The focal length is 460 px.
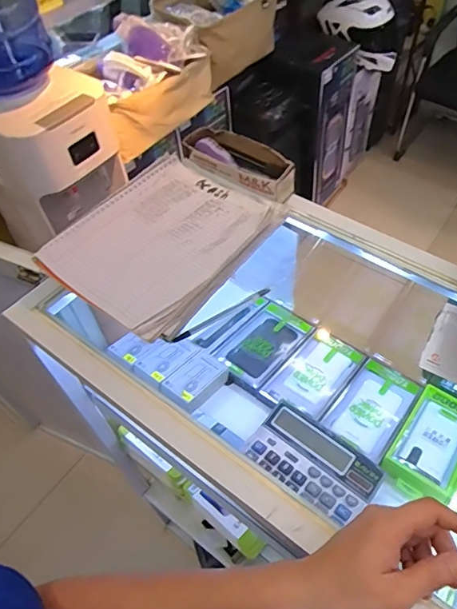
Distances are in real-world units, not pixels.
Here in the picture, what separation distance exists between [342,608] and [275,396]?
450 mm

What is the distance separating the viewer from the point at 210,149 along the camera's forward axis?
2.360 feet

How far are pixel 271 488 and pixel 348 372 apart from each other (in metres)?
0.404

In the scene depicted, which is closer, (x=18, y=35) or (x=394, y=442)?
(x=394, y=442)

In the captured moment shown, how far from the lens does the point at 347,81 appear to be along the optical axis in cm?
187.7

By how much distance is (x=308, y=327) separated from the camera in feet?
2.864

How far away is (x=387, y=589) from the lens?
12.65 inches

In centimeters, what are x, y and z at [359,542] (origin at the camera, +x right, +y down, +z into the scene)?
(10.1, 18.2, 34.3)

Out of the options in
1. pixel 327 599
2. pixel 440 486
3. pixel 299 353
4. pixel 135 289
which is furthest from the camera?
pixel 299 353

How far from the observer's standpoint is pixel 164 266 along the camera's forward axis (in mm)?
576

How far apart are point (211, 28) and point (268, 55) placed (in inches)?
14.74

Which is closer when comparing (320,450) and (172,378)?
(320,450)

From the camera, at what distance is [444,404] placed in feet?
2.418

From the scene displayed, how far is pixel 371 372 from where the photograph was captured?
31.57 inches

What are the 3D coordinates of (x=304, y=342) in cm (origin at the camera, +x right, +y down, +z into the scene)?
(14.1, 7.1, 84.3)

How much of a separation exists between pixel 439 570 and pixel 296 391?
45.2cm

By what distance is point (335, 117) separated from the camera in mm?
1943

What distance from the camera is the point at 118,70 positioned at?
1.426m

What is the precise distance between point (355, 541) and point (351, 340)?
603 mm

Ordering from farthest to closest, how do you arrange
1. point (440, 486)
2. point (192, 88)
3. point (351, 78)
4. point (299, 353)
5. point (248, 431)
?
point (351, 78), point (192, 88), point (299, 353), point (248, 431), point (440, 486)

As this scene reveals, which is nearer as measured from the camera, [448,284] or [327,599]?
[327,599]

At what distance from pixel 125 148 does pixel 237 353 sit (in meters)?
0.834

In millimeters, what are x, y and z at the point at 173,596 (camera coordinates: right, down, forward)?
(-44, 238, 373)
